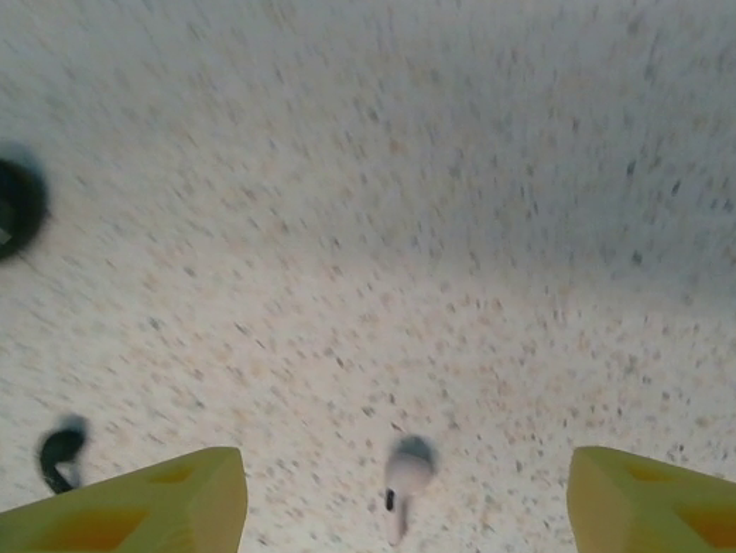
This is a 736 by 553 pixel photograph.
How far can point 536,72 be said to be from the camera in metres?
0.202

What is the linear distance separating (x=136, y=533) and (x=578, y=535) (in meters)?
0.066

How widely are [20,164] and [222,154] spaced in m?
0.103

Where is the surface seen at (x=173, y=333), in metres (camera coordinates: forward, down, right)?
(0.231, 0.023, -0.080)

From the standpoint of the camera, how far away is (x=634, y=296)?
0.610 ft

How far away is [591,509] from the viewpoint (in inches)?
3.23

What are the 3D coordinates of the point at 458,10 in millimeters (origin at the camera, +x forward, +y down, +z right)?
(212, -104, 35)

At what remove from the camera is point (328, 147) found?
0.724 feet

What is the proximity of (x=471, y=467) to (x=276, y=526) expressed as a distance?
0.256 feet

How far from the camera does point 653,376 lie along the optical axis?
0.182 meters

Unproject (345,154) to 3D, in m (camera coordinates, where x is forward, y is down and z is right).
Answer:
(0.218, -0.048, -0.009)

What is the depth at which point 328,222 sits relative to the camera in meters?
0.218

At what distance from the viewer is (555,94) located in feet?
0.653

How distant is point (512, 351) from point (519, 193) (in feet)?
0.188

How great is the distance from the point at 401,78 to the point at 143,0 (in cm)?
12.8

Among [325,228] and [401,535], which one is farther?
[325,228]

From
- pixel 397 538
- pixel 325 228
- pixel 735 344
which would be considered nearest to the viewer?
pixel 735 344

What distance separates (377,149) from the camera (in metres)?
0.215

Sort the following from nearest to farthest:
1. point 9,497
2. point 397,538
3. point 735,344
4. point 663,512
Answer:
point 663,512 → point 735,344 → point 397,538 → point 9,497

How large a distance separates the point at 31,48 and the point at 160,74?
0.238ft

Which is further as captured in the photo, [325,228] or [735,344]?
[325,228]

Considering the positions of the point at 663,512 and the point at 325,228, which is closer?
the point at 663,512

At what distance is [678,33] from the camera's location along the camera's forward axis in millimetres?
189
